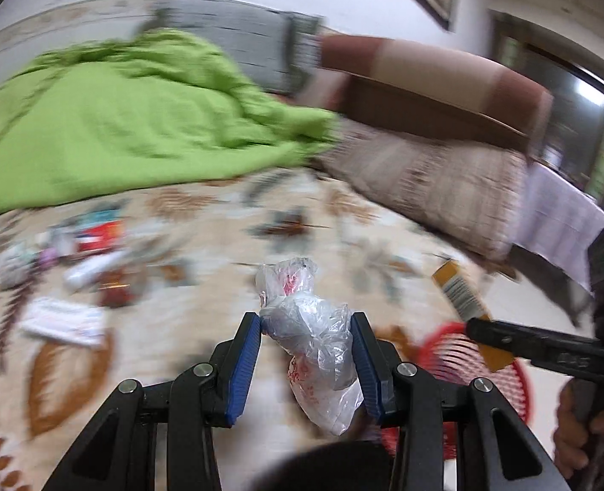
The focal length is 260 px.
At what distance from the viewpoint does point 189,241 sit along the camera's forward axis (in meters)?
0.371

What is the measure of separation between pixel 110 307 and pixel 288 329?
0.855 ft

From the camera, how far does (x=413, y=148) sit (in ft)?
2.283

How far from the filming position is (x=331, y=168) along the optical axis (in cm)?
71.0

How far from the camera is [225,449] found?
164 millimetres

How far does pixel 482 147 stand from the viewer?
0.571 meters

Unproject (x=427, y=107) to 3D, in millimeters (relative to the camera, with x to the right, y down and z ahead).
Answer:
(404, -450, 691)

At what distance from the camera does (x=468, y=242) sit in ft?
1.665

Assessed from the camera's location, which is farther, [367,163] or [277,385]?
[367,163]

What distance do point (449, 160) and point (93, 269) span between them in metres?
0.797

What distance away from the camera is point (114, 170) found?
448 millimetres

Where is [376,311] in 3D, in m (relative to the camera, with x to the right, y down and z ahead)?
(0.099, 0.087, 0.333)

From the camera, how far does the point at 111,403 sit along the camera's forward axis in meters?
0.050

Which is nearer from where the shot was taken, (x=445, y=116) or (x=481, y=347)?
(x=481, y=347)

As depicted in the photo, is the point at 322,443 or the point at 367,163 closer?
the point at 322,443

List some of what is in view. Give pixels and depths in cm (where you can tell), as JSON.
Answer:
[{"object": "patterned bed", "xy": [205, 232], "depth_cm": 38.7}, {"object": "crumpled clear plastic bag", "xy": [313, 339]}, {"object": "green blanket", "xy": [115, 126], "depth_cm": 46.5}]

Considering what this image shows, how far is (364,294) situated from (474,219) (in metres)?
0.354
